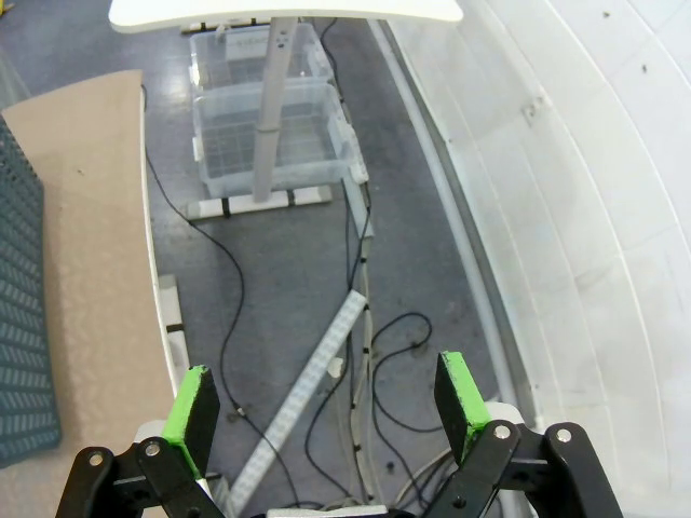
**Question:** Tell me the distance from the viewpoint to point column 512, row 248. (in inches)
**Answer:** Around 50.5 in.

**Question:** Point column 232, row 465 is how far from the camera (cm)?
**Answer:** Around 105.2 cm.

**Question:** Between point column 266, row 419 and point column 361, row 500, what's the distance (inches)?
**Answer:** Around 15.8 in.

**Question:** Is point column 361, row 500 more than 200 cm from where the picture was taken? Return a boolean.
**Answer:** False

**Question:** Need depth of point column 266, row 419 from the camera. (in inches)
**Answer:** Around 44.1 in.

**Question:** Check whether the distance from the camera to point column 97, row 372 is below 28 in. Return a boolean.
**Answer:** True

